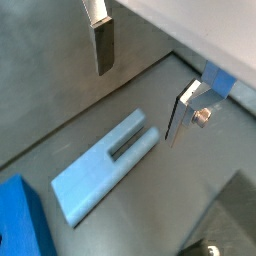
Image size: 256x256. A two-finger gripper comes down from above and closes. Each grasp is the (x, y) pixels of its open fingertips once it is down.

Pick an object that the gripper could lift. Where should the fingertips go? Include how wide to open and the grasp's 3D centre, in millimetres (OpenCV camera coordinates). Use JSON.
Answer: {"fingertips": [[96, 141], [127, 188]], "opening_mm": 73, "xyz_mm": [-20, 37, 227]}

